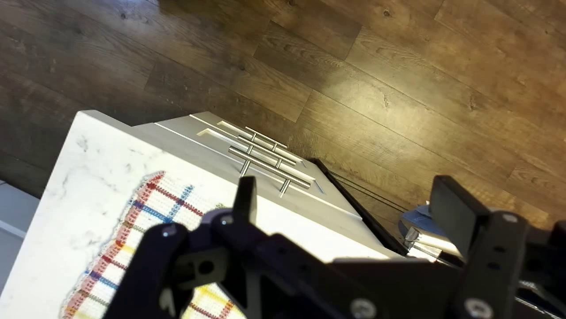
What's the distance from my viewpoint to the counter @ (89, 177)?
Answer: 0.40 meters.
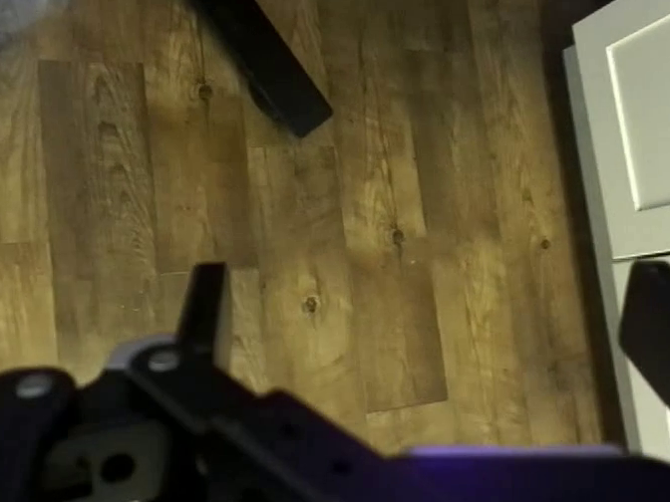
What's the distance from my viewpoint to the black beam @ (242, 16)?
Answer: 1.09 meters.
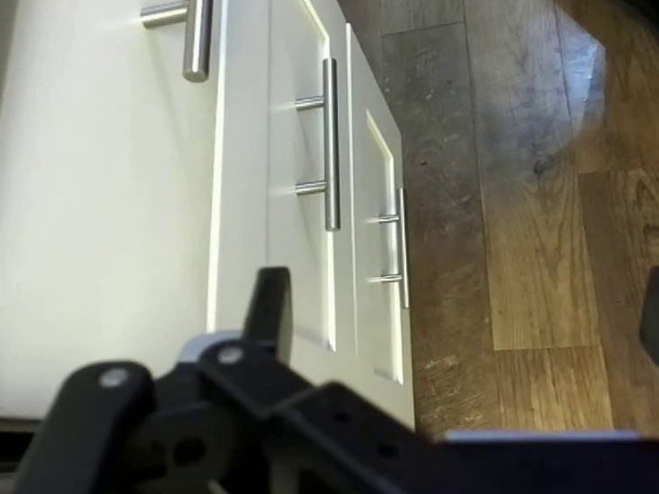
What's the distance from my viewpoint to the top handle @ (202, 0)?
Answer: 0.31 meters.
